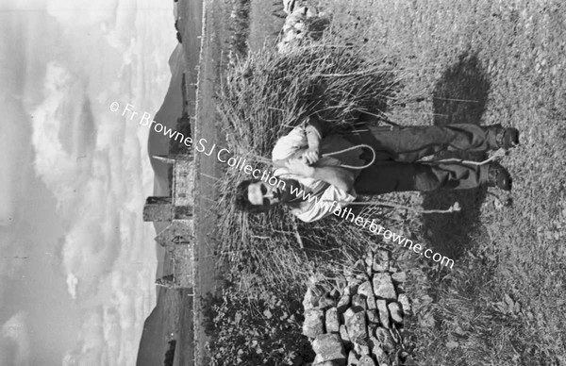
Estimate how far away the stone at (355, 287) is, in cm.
483.6
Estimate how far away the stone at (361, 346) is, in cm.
443.4
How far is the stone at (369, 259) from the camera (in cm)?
494.3
